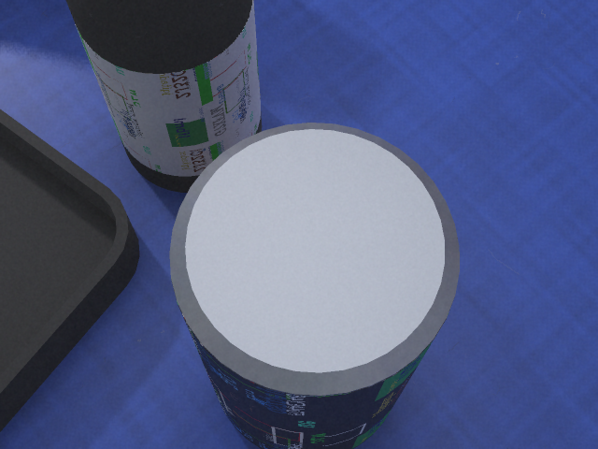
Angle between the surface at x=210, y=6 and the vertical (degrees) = 27
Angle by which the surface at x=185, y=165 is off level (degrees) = 90
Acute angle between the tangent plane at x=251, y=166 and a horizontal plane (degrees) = 0
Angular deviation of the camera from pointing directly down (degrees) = 22
